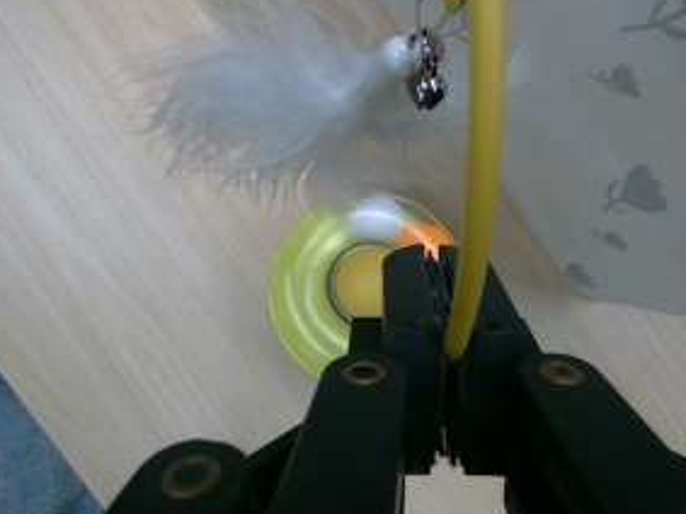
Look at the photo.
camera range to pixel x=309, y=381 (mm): 292
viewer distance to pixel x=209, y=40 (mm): 291
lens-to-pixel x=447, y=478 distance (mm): 295
